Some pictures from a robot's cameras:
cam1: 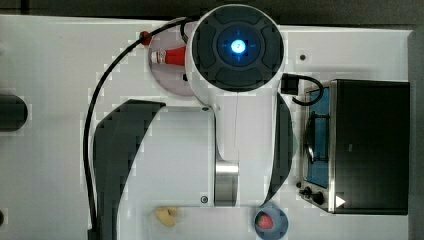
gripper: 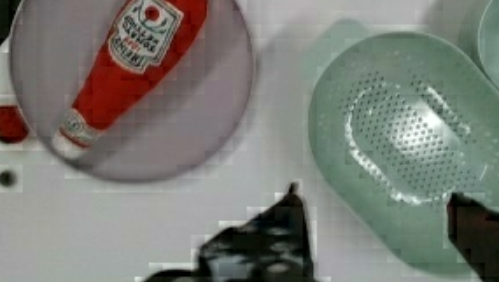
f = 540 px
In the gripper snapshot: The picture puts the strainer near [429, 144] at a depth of 54.7 cm.
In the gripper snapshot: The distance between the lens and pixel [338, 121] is 54.4 cm.
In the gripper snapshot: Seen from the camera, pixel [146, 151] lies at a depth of 56.9 cm.
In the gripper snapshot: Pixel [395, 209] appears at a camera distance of 54.4 cm.
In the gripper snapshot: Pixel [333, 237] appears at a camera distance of 57.4 cm.
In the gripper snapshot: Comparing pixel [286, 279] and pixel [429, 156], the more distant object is pixel [429, 156].
